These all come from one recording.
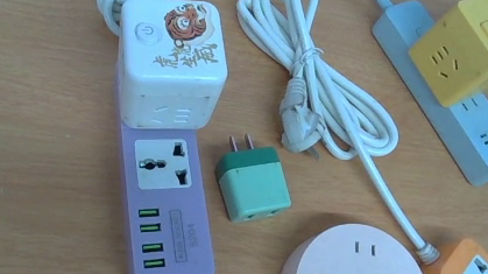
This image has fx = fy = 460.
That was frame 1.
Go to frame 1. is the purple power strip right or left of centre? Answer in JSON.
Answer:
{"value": "left"}
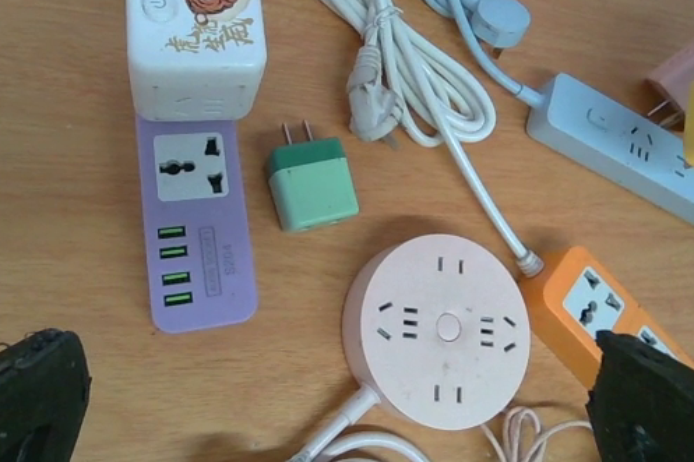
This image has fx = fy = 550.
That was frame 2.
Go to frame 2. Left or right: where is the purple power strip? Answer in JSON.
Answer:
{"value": "left"}
